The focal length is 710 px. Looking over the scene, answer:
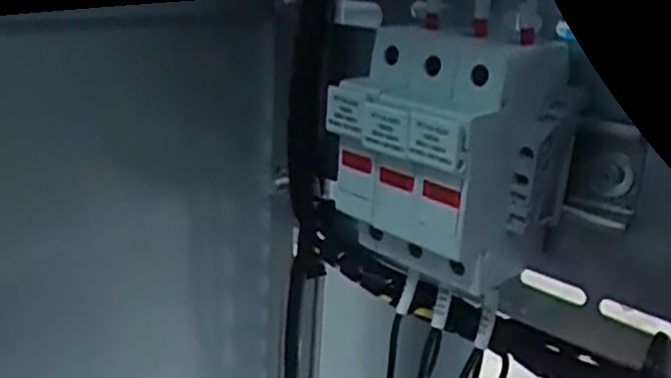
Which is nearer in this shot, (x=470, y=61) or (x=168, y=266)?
(x=470, y=61)

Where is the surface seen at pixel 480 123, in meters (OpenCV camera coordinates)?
(0.042, -0.019, 0.207)

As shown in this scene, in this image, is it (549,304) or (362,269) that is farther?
(362,269)

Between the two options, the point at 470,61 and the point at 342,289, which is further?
the point at 342,289

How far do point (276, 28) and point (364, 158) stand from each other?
0.109 metres

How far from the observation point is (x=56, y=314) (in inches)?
13.59

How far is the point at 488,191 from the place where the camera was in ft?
0.719

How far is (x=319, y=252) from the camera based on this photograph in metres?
0.331

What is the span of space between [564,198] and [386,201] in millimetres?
62

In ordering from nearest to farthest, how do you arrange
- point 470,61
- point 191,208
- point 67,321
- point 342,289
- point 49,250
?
point 470,61 → point 49,250 → point 67,321 → point 191,208 → point 342,289

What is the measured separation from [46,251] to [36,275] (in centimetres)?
1.6

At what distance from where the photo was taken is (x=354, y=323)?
0.460m

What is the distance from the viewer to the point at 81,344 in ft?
1.208

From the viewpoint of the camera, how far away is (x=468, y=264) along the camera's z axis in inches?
8.85

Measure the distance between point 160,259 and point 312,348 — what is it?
9.3 centimetres

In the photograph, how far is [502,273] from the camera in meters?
0.240

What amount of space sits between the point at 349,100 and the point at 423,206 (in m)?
0.041

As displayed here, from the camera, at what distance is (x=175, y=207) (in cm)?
38.4

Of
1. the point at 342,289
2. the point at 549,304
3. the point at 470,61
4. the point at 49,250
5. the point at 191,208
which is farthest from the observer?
the point at 342,289

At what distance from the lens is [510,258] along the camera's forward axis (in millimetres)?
239

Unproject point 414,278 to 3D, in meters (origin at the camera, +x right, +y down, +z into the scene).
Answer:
(0.031, 0.035, 0.278)

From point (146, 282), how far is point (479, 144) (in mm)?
231

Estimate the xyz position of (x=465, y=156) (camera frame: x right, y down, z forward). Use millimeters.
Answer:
(37, -9, 205)
